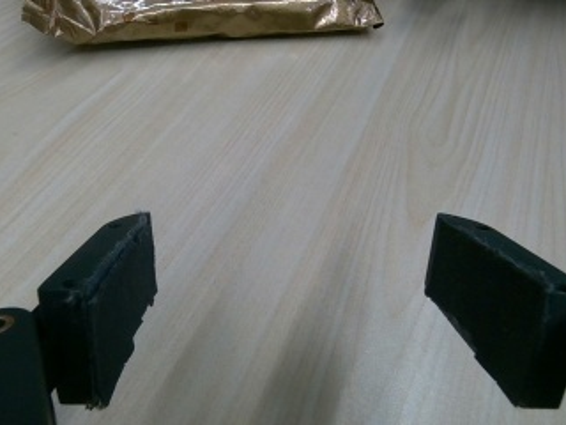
Q: Work out how far the point at (262, 200) is from the camera's viewpoint. Don't use digits.
A: One hundred sixty-one millimetres
Q: Find the depth of the packet at (202, 18). Don't use digits.
A: Two hundred one millimetres
Q: The point at (494, 402) and the point at (466, 92): which one is nearer to the camera?
A: The point at (494, 402)
